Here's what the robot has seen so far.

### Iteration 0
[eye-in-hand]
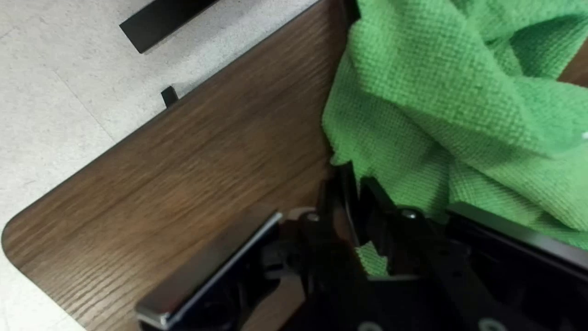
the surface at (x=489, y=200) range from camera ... 153 mm.
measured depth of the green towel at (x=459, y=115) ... 130 mm.
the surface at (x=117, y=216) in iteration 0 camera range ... 159 mm.
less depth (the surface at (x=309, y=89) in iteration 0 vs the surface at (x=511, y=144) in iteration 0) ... The surface at (x=511, y=144) in iteration 0.

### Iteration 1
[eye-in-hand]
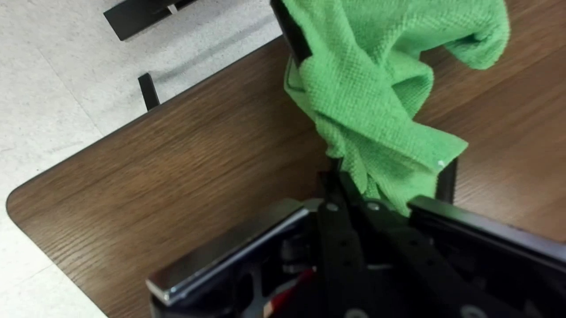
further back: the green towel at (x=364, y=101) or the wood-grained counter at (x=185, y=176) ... The wood-grained counter.
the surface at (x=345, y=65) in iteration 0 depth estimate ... 151 mm.
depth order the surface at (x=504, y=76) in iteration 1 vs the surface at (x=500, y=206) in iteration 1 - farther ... The surface at (x=500, y=206) in iteration 1.
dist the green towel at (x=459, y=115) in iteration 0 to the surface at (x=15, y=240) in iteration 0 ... 200 mm.
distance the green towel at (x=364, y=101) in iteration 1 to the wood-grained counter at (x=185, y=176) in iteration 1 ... 128 mm.
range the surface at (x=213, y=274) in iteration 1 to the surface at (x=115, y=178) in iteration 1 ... 151 mm.
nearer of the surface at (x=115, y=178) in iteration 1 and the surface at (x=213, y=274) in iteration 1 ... The surface at (x=213, y=274) in iteration 1.
